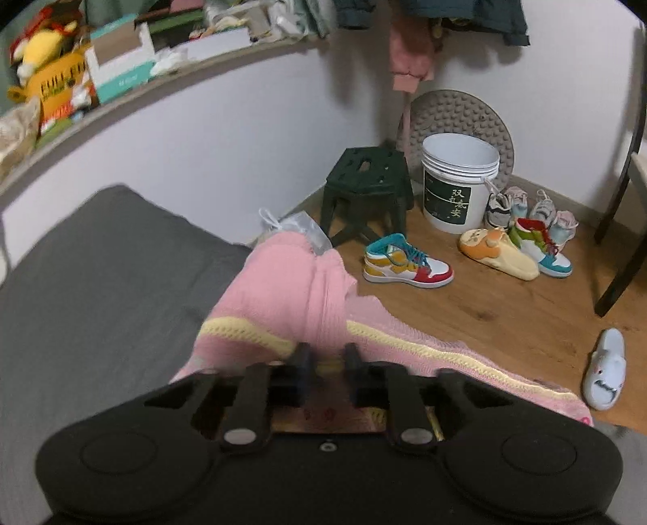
Operator: Please report the distance between the lens and point column 199, row 509. Tell me briefly.
Robot: Depth: 3.6 cm.
Operator: In this picture, how far from the camera is point column 345, row 187? Tell me briefly.
Robot: About 76.2 cm.
Operator: how far away is point column 130, row 174 from point column 456, row 384
Tell me briefly.
Robot: Close to 65.4 cm.
Operator: Tell me how far into the scene point column 456, row 384 sits, measured from the camera. Tell me briefly.
Robot: Maybe 7.6 cm.
Operator: Give the depth of point column 221, row 332 relative to the camera. Tell me briefly.
Robot: Somewhere near 10.1 cm.
Operator: Check whether point column 120, row 331 lies at a greater depth than point column 130, row 174.
Robot: no
Operator: How far back from the lens is point column 116, row 337? Tell me briefly.
Robot: Depth: 19.6 cm.
